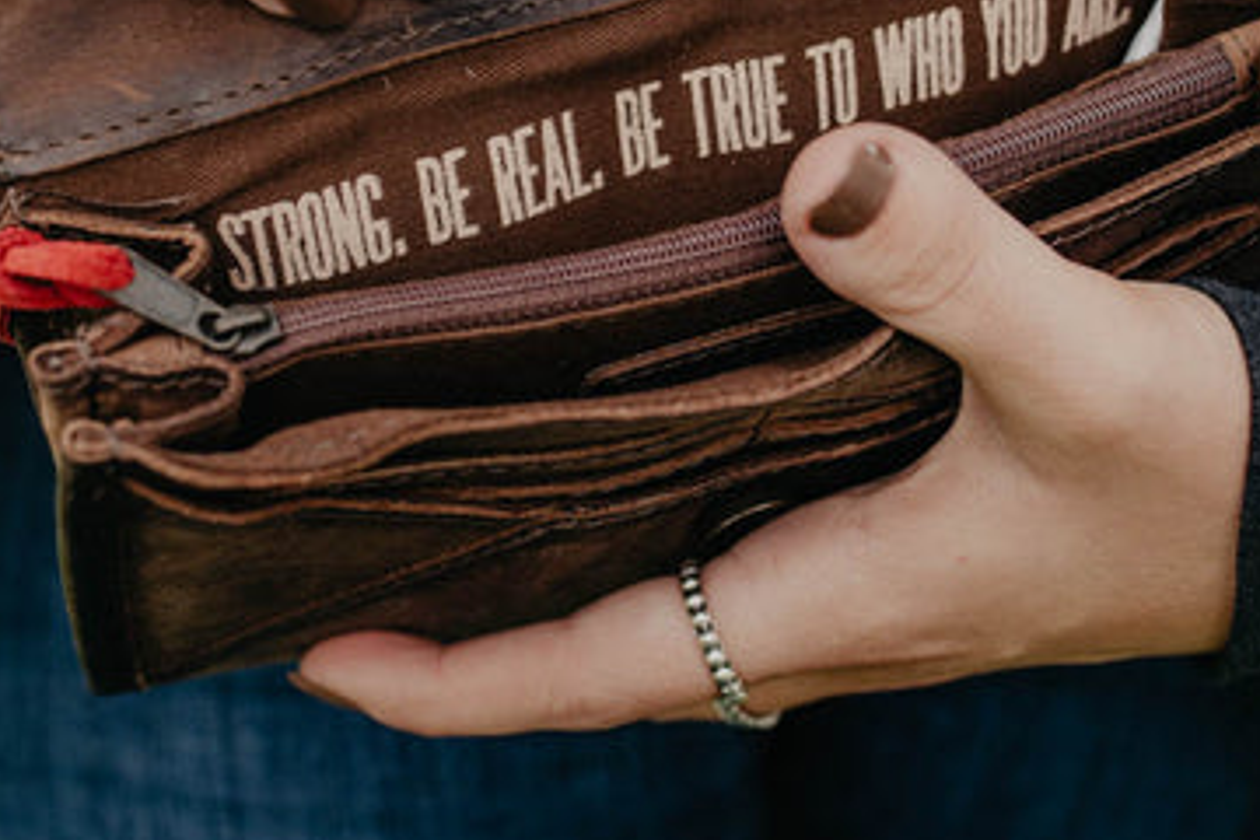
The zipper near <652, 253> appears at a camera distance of 37.6 centimeters.
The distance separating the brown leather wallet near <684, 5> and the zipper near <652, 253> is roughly 3.7 centimeters.
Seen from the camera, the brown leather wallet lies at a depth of 38.9 centimeters.
